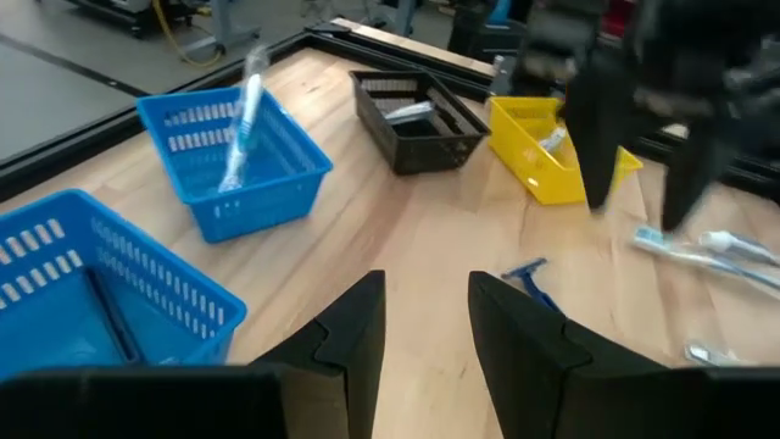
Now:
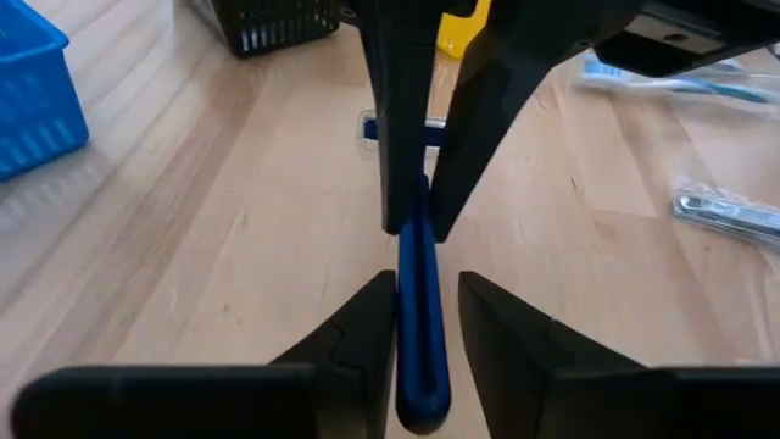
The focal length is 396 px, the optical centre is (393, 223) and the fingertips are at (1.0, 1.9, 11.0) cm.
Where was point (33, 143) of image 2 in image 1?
[282, 213]
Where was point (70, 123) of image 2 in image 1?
[305, 205]
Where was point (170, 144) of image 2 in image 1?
[351, 228]
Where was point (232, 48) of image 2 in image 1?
[394, 168]
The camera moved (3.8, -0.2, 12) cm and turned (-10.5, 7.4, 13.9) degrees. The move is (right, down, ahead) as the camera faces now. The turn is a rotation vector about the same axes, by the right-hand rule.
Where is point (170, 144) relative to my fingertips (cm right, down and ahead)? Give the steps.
Same point in image 1: (351, 228)
Lens distortion: small
With the camera's turn undone = (351, 228) rotated by (10.5, -7.4, -13.9) degrees = (291, 171)
Parallax in x = 291 − 170 = 121 px
Pixels from centre = 291 − 393 = -102 px
Depth = (focal length × move right − pixels from centre × move ahead) / parallax = (396 × 3.8 − (-102) × 12) / 121 = (1504.8 − (-1224)) / 121 = 2728.8 / 121 = 22.6 cm
Right of the camera = (x − centre x) × depth / focal length = (170 − 393) × 22.6 / 396 = -12.7 cm
Down from the camera = (y − centre y) × depth / focal length = (144 − 223) × 22.6 / 396 = -4.5 cm
Offset = (right, down, depth) − fingertips = (-12.7, -4.5, 22.6) − (1.0, 1.9, 11.0) = (-13.7, -6.4, 11.6) cm
Between the fingers? no
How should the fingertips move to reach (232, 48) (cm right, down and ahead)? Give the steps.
Same point in image 1: (394, 168)
Lens distortion: small
With the camera's turn undone = (394, 168) rotated by (10.5, -7.4, -13.9) degrees = (319, 99)
Parallax in x = 319 − 232 = 87 px
Pixels from centre = 319 − 393 = -74 px
Depth = (focal length × move right − pixels from centre × move ahead) / parallax = (396 × 3.8 − (-74) × 12) / 87 = (1504.8 − (-888)) / 87 = 2392.8 / 87 = 27.5 cm
Right of the camera ≈ -11.3 cm
Down from the camera ≈ -12.3 cm
Offset = (right, down, depth) − fingertips = (-11.3, -12.3, 27.5) − (1.0, 1.9, 11.0) = (-12.3, -14.2, 16.5) cm
Between the fingers? no
